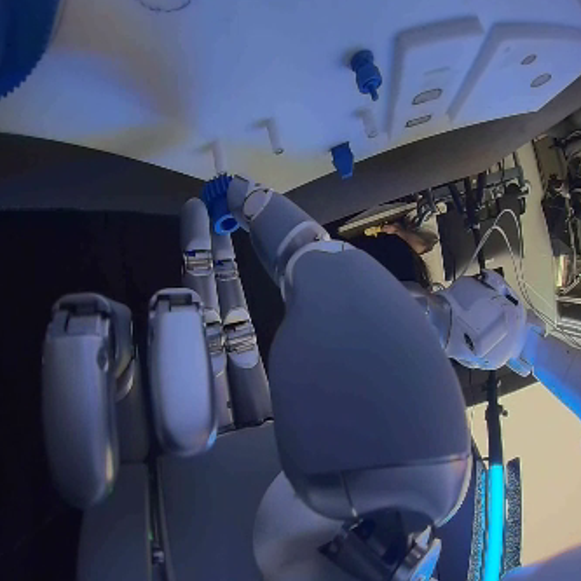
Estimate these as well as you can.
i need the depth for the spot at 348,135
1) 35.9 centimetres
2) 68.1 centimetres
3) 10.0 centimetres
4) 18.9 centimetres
4
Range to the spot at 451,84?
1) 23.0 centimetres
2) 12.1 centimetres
2
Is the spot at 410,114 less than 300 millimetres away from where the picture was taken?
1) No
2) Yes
2
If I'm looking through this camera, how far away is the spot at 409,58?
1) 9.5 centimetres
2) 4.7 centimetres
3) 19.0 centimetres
1
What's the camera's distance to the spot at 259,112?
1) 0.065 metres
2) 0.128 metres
2
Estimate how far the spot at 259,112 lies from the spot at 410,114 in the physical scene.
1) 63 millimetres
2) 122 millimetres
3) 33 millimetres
2
